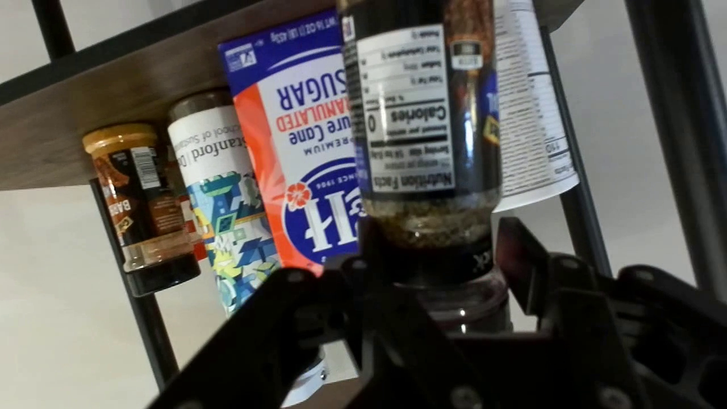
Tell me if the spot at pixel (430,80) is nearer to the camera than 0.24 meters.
yes
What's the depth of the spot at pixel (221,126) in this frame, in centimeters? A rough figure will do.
31 centimeters
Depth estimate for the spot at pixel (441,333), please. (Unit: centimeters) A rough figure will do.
9 centimeters
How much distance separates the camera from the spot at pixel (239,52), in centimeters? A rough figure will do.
24 centimeters
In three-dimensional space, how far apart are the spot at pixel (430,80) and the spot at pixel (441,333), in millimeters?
75 millimeters
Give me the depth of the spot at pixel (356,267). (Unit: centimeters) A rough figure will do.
12 centimeters
